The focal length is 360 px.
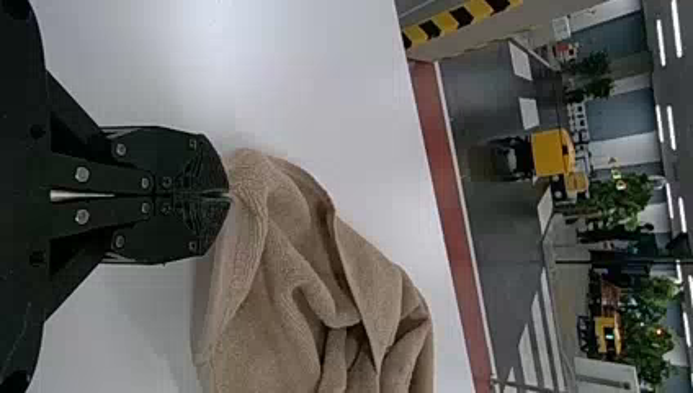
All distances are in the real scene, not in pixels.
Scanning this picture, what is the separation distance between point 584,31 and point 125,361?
14.853m

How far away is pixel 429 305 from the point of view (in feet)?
1.782

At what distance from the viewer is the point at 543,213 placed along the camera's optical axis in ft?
21.152

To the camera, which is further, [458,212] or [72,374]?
[458,212]

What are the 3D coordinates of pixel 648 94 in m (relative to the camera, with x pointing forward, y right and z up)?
(11.086, 9.536, 3.187)

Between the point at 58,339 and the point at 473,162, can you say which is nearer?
the point at 58,339

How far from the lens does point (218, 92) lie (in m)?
0.302

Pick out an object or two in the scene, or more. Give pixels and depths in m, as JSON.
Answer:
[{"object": "towel", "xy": [295, 287], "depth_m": 0.301}]

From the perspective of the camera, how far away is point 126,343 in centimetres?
23.4

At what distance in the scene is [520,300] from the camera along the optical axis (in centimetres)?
436.2

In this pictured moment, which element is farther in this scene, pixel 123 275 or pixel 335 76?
pixel 335 76

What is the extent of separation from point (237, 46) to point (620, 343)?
9682mm

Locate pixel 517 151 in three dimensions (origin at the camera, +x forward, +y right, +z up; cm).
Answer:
(448.9, 217.2, 55.3)

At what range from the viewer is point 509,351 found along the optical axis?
3736 mm

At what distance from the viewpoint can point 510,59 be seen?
5.789 meters

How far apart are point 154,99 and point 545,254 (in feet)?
22.526

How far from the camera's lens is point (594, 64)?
1151.8 cm

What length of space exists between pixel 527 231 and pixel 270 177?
559.7cm
